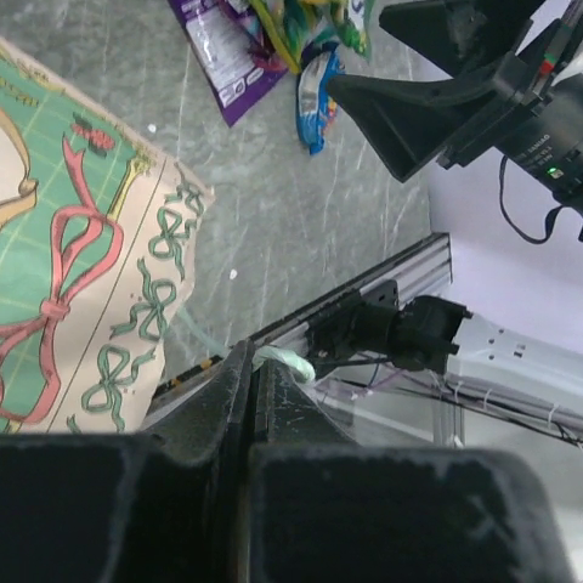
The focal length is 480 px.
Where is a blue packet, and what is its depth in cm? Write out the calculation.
Pixel: (315, 112)
Endpoints: (307, 148), (326, 44)
Span in pixels = √((326 - 307)² + (148 - 44)²) = 106 px
Real span ≈ 10.9 cm
Distance = focal length × real span / span in pixels = 480 × 10.9 / 106 = 49.4 cm
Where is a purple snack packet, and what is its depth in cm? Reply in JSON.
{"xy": [239, 84], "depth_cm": 44.9}
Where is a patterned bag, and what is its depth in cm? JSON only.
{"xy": [61, 273], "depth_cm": 16.9}
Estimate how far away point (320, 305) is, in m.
0.60
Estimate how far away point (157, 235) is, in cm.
19.0
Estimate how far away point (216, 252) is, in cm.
46.9
